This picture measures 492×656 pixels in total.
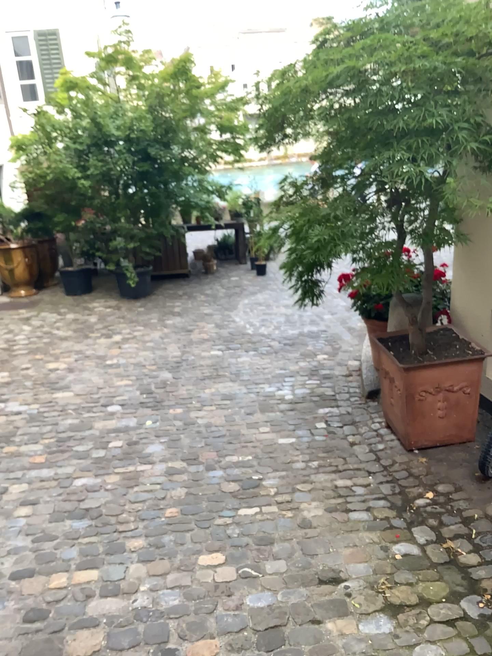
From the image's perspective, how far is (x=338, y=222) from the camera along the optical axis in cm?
251

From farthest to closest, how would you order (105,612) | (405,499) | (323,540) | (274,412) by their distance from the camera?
(274,412) → (405,499) → (323,540) → (105,612)

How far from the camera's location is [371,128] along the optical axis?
7.70ft

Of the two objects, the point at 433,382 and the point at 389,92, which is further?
the point at 433,382

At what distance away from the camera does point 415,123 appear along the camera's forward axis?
2139mm

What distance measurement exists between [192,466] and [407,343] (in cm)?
141

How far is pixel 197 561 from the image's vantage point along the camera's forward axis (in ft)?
7.64

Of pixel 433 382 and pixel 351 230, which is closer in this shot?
pixel 351 230

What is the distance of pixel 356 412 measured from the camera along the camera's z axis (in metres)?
3.76

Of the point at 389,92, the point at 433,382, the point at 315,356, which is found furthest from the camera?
the point at 315,356

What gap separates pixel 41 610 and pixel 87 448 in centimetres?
134

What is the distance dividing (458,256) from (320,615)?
8.01 feet

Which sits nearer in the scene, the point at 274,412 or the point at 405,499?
the point at 405,499

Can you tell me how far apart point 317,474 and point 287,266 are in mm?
1173

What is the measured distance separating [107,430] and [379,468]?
1.75 meters

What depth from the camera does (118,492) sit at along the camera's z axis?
2.89 metres

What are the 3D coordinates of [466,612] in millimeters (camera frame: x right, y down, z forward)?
(802, 1057, 1992)

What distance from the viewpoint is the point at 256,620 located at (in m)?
2.01

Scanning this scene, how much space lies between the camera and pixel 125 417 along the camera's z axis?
12.5 feet

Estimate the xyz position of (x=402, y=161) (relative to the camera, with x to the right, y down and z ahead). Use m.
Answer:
(0.65, -0.66, 2.27)

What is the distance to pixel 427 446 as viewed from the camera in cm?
314

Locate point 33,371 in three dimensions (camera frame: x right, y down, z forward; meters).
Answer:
(-1.84, 0.44, 4.78)

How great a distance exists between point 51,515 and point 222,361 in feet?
7.83
